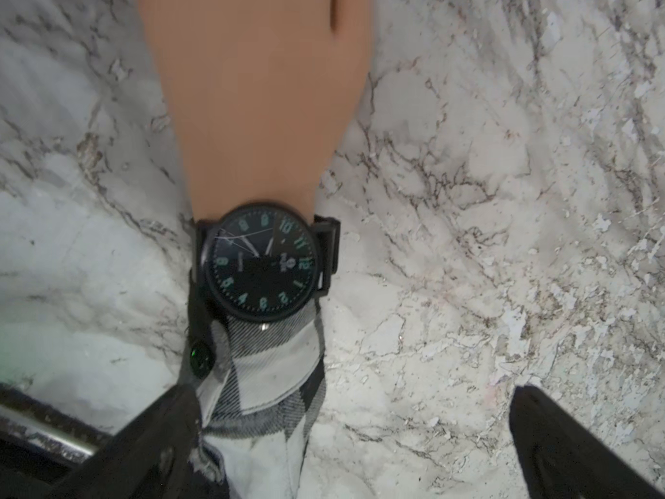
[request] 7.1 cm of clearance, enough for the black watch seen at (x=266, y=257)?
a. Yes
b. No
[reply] a
